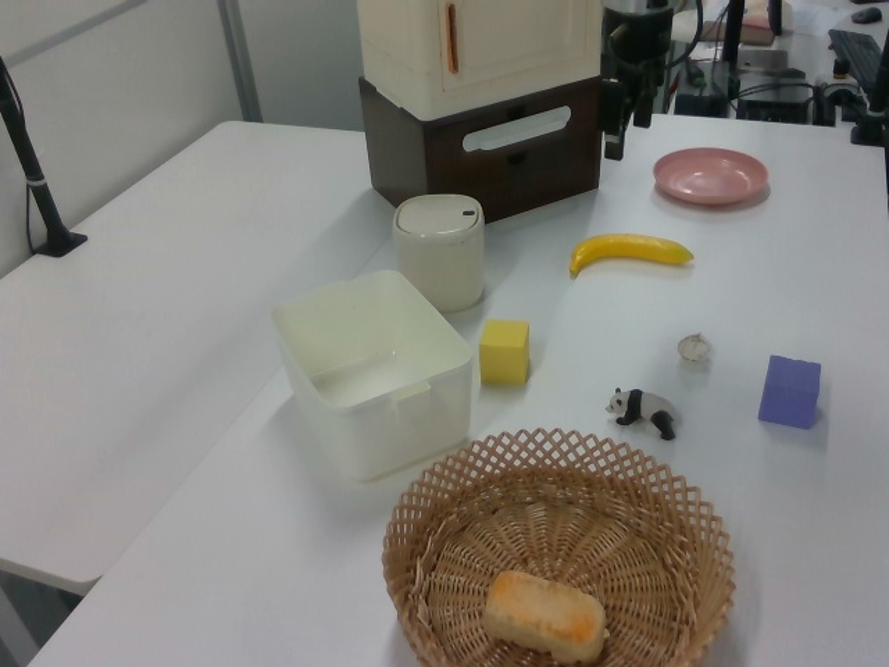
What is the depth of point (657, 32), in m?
0.921
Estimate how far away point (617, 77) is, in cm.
94.8
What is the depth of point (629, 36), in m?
0.924
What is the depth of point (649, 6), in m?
0.894
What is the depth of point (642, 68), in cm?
97.2
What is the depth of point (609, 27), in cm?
93.7
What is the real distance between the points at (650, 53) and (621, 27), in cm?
4.4
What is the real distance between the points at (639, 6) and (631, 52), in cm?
5.3
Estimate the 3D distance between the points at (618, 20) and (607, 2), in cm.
2.3
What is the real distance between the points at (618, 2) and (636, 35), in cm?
4.2
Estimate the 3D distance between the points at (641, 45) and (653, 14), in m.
0.040
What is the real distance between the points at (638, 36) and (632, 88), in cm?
6.1
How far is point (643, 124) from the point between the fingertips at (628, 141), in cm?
4.4
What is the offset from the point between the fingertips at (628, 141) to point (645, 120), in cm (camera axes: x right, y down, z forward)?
2.5, -3.1, 2.1
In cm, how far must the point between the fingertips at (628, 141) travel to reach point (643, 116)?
4.6
